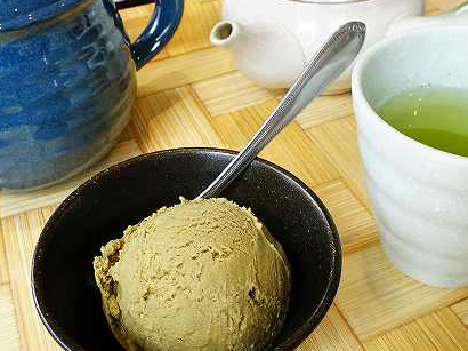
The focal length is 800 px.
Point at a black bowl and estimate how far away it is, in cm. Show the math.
Pixel: (136, 204)
Endpoints: (31, 279), (337, 238)
Size in the image = √((337 − 31)² + (279 − 238)²) = 309 px
True size ≈ 11.2 cm
Distance from the camera = focal length × true size / size in the image = 800 × 11.2 / 309 = 29.0 cm
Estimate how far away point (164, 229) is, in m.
0.283
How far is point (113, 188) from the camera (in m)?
0.303
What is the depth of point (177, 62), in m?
0.434
